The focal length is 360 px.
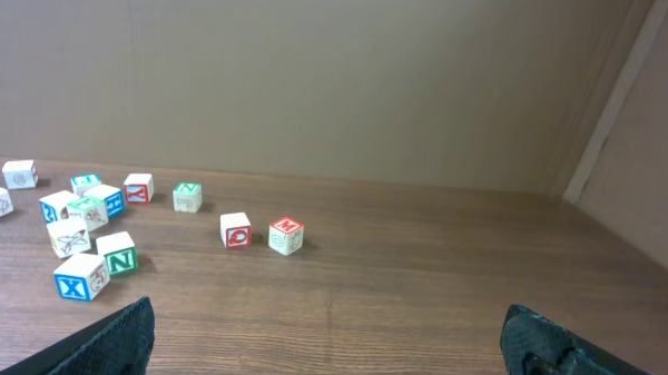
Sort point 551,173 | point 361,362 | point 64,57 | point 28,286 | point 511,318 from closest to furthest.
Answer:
point 511,318 < point 361,362 < point 28,286 < point 64,57 < point 551,173

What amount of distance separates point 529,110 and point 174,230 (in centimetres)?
59.4

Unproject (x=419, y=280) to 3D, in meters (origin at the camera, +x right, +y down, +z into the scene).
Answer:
(0.097, 0.107, 0.412)

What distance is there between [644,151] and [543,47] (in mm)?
226

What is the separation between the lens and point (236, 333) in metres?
0.314

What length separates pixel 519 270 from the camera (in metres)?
0.456

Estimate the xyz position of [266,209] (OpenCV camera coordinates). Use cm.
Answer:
(-9.6, 3.2, 51.7)

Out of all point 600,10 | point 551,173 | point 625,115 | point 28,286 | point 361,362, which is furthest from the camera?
point 551,173

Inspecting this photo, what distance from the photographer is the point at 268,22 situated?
526 mm

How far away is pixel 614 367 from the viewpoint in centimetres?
6.3

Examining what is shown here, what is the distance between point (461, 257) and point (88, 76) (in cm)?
59.6

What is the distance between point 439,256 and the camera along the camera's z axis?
462 millimetres

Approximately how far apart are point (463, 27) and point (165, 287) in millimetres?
542

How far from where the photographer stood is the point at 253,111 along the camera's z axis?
581mm

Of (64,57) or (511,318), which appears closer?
(511,318)

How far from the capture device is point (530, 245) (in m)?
0.519

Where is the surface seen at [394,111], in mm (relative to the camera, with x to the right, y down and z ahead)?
(101, -126, 604)

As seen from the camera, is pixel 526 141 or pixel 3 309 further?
pixel 526 141

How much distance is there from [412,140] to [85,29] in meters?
0.526

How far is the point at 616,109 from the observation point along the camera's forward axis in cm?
61.9

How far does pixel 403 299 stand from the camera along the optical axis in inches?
14.95

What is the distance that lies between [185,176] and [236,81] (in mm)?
174

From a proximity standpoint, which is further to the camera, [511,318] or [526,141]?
[526,141]
